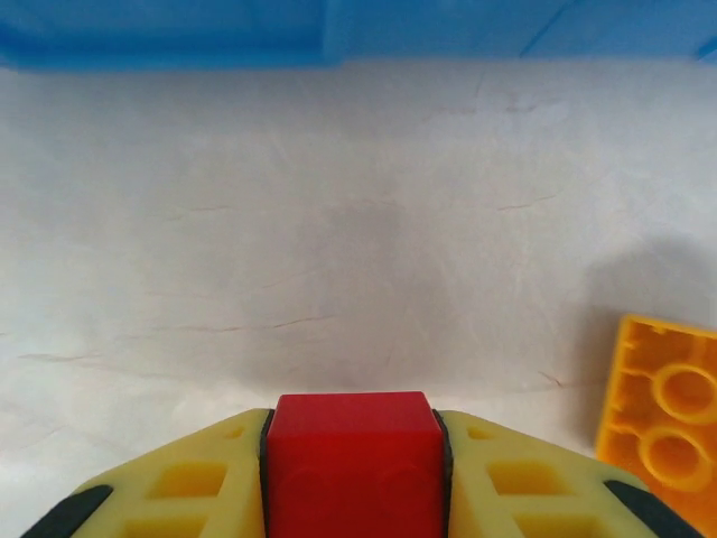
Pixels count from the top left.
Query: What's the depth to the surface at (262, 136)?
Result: 0.123 m
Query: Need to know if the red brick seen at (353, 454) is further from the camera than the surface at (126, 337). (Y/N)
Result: N
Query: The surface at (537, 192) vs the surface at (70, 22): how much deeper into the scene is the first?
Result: 0.040 m
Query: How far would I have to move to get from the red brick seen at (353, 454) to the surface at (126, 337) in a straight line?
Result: 0.083 m
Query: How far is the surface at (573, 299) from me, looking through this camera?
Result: 0.126 m
